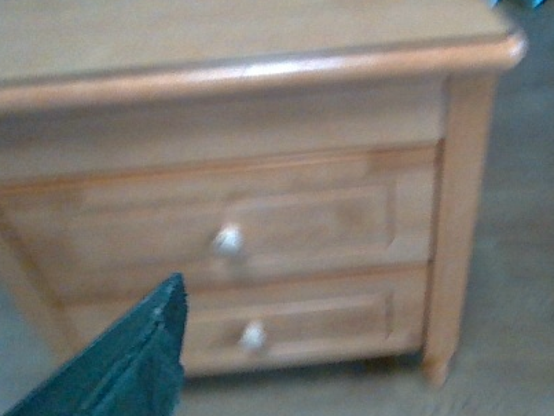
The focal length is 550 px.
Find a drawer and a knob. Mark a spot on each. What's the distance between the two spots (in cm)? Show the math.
Drawer: pixel (255, 219), depth ≈ 48.1 cm
Knob: pixel (255, 336), depth ≈ 57.2 cm
Difference in the image plane ≈ 13.2 cm
Depth difference = 57.2 - 48.1 = 9.1 cm
Straight-line distance = √(difference in the image plane² + depth difference²) = √(13.2² + 9.1²) = 16.0 cm
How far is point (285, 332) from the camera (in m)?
0.591
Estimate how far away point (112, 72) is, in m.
0.388
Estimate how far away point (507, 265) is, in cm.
85.2
